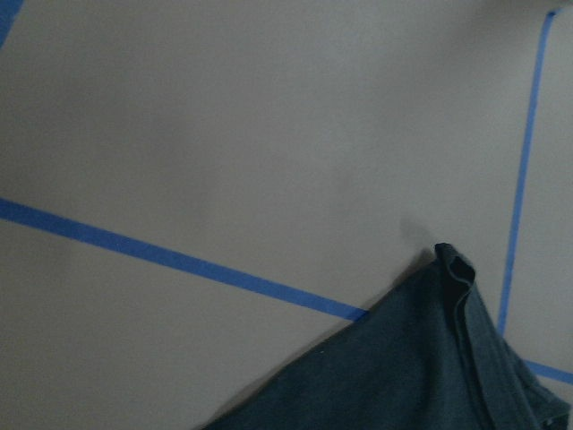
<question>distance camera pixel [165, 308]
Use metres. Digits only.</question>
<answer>0.242</answer>
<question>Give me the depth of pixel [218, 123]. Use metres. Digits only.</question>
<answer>0.264</answer>
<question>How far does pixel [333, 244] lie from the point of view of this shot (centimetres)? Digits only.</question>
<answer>28.7</answer>
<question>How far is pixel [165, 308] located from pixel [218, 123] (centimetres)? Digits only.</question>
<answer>11.8</answer>
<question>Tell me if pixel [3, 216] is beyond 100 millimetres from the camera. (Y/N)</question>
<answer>Y</answer>
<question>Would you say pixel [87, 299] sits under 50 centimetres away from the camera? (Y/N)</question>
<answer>Y</answer>
